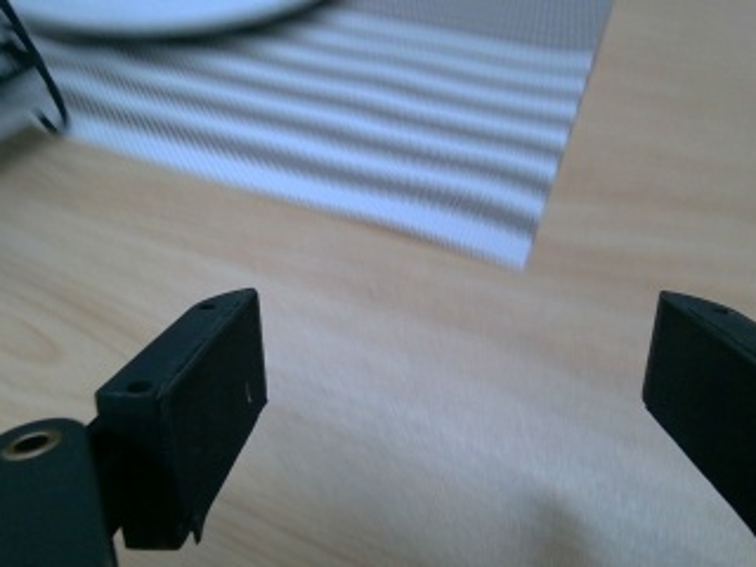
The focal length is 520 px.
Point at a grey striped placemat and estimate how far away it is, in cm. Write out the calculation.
Pixel: (381, 112)
Edge pixels: (74, 133), (568, 133)
Apparent size = 568 - 74 = 494 px
Actual size ≈ 20.7 cm
Distance = focal length * actual size / apparent size = 520 * 20.7 / 494 = 21.8 cm
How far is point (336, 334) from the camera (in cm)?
15.1
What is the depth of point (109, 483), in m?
0.061
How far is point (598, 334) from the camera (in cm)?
15.3
